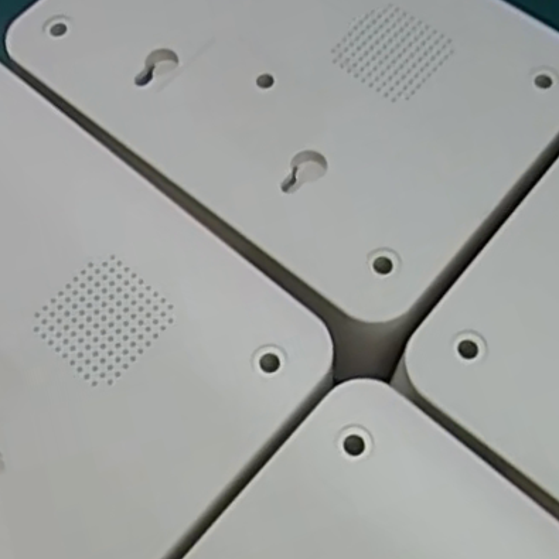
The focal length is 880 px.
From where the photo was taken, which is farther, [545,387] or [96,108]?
[96,108]

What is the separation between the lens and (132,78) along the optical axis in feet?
0.774

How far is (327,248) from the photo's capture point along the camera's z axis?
21.8cm

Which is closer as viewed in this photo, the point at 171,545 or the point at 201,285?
the point at 171,545

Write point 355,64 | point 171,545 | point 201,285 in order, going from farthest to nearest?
point 355,64, point 201,285, point 171,545

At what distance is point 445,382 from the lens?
0.205 m

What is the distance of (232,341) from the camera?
8.21 inches

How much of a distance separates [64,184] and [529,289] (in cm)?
12.0

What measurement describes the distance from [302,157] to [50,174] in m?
0.066

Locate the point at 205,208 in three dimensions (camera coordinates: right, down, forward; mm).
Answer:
(-19, -18, 221)

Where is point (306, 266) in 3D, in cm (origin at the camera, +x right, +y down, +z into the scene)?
(0.7, -0.3, 21.5)

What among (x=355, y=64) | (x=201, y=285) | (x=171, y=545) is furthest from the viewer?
(x=355, y=64)

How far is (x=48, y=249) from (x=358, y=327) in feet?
0.260

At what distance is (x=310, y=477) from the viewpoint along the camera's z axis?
197 mm

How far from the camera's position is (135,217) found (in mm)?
220

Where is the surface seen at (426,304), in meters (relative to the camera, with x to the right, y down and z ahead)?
(0.035, 0.006, 0.212)

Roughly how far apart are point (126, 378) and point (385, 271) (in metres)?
0.068

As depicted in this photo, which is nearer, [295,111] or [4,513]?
[4,513]

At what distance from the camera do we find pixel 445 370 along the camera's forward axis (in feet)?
0.676

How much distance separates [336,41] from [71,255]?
94 millimetres

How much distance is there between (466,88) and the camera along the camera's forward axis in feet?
0.777

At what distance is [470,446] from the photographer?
0.649 feet
